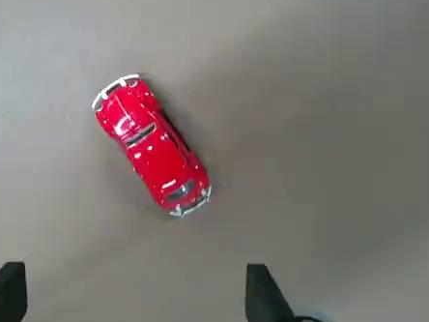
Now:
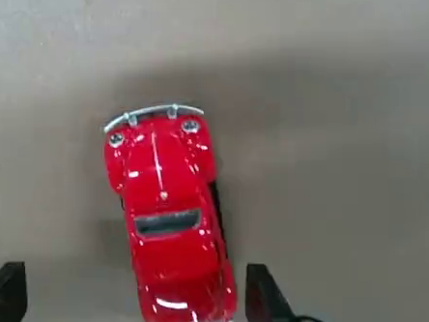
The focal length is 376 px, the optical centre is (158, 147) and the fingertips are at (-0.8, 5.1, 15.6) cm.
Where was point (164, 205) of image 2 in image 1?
[135, 128]
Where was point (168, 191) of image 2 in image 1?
[134, 120]
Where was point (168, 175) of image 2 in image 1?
[131, 113]
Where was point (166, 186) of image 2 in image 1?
[132, 118]
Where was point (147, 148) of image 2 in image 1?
[116, 105]
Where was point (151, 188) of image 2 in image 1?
[125, 123]
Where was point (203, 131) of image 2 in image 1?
[143, 85]
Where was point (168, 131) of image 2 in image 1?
[125, 93]
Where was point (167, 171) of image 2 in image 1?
[130, 111]
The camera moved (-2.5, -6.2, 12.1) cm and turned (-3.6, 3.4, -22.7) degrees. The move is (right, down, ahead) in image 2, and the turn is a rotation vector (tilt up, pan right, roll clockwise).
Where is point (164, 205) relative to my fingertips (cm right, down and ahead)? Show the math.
In image 1: (135, 128)
Lens distortion: small
With the camera's turn undone = (135, 128) rotated by (3.6, -3.4, 22.7) degrees = (127, 93)
Shift in y = 93 - 205 = -112 px
Pixels from centre = 93 - 147 = -54 px
Depth = (focal length * move down - pixels from centre * move ahead) / shift = (376 * (-6.2) - (-54) * 12.1) / (-112) = (-2331.2 - (-653.4)) / (-112) = -1677.8 / (-112) = 15.0 cm
Right of the camera = (x - centre x) * depth / focal length = (164 - 158) * 15.0 / 376 = 0.2 cm
Down from the camera = (y - centre y) * depth / focal length = (205 - 147) * 15.0 / 376 = 2.3 cm
From the fingertips = (right, down, depth) - fingertips = (0.2, 2.3, 15.0) - (-0.8, 5.1, 15.6) = (1.0, -2.8, -0.6) cm
Between the fingers? no
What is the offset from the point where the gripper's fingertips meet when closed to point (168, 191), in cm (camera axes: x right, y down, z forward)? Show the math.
In image 1: (134, 120)
Lens distortion: small
With the camera's turn undone = (134, 120) rotated by (3.6, -3.4, 22.7) degrees = (129, 85)
Shift in y = 85 - 191 = -106 px
Pixels from centre = 85 - 147 = -62 px
Depth = (focal length * move down - pixels from centre * move ahead) / shift = (376 * (-6.2) - (-62) * 12.1) / (-106) = (-2331.2 - (-750.2)) / (-106) = -1581 / (-106) = 14.9 cm
Right of the camera = (x - centre x) * depth / focal length = (168 - 158) * 14.9 / 376 = 0.4 cm
Down from the camera = (y - centre y) * depth / focal length = (191 - 147) * 14.9 / 376 = 1.7 cm
From the fingertips = (right, down, depth) - fingertips = (0.4, 1.7, 14.9) - (-0.8, 5.1, 15.6) = (1.2, -3.4, -0.7) cm
Between the fingers? no
